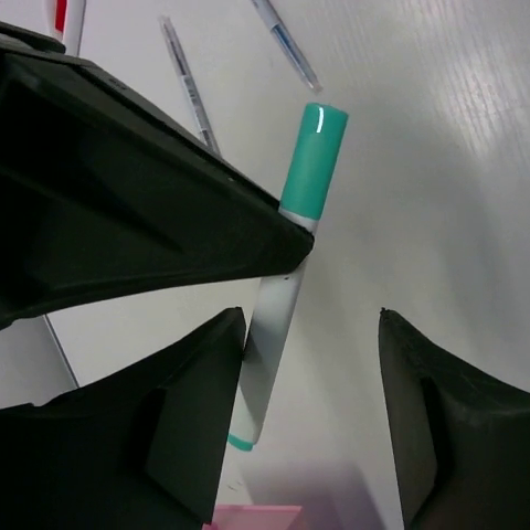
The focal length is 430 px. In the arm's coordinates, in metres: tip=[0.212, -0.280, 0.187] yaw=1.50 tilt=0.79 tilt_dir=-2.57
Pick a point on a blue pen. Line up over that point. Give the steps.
Blue pen: at (268, 16)
Spot straight below the gripper: (308, 319)
Error right in the picture: about -0.141 m
Error up in the picture: about 0.151 m
Picture right, in the arm's axes = (cos(yaw), sin(yaw)) = (cos(1.50), sin(1.50)) = (0.071, 0.997)
Picture up, in the arm's axes = (-sin(yaw), cos(yaw)) = (-0.997, 0.071)
Move = error right * picture right + error up * picture up = -0.141 * (0.071, 0.997) + 0.151 * (-0.997, 0.071) = (-0.161, -0.130) m
Goal = tip + move = (0.212, -0.280) + (-0.161, -0.130) = (0.051, -0.410) m
Distance to move = sqrt((-0.161)^2 + (-0.130)^2) = 0.207 m
Lined up before moving (within 0.02 m)? 0.207 >= 0.02, so no
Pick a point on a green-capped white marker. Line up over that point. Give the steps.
Green-capped white marker: at (321, 127)
Spot straight below the gripper: (308, 319)
Error right in the picture: about 0.012 m
Error up in the picture: about 0.062 m
Picture right, in the arm's axes = (cos(yaw), sin(yaw)) = (cos(1.50), sin(1.50)) = (0.071, 0.997)
Picture up, in the arm's axes = (-sin(yaw), cos(yaw)) = (-0.997, 0.071)
Move = error right * picture right + error up * picture up = 0.012 * (0.071, 0.997) + 0.062 * (-0.997, 0.071) = (-0.061, 0.016) m
Goal = tip + move = (0.212, -0.280) + (-0.061, 0.016) = (0.151, -0.264) m
Distance to move = sqrt((-0.061)^2 + 0.016^2) = 0.063 m
Lined up before moving (within 0.02 m)? 0.063 >= 0.02, so no
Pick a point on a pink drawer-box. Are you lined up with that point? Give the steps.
Pink drawer-box: at (236, 512)
Spot straight below the gripper: (308, 319)
Error right in the picture: about -0.138 m
Error up in the picture: about -0.232 m
Picture right, in the arm's axes = (cos(yaw), sin(yaw)) = (cos(1.50), sin(1.50)) = (0.071, 0.997)
Picture up, in the arm's axes = (-sin(yaw), cos(yaw)) = (-0.997, 0.071)
Move = error right * picture right + error up * picture up = -0.138 * (0.071, 0.997) + (-0.232) * (-0.997, 0.071) = (0.222, -0.154) m
Goal = tip + move = (0.212, -0.280) + (0.222, -0.154) = (0.434, -0.434) m
Distance to move = sqrt(0.222^2 + (-0.154)^2) = 0.270 m
Lined up (within 0.02 m)? 0.270 >= 0.02, so no
